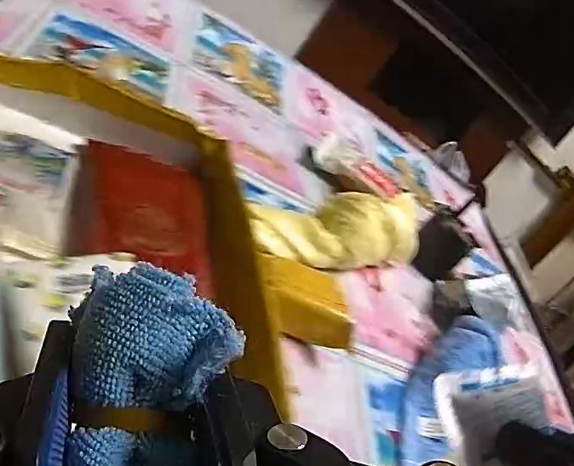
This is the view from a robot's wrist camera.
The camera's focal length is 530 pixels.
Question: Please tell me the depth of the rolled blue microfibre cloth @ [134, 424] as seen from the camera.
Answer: 9.1 cm

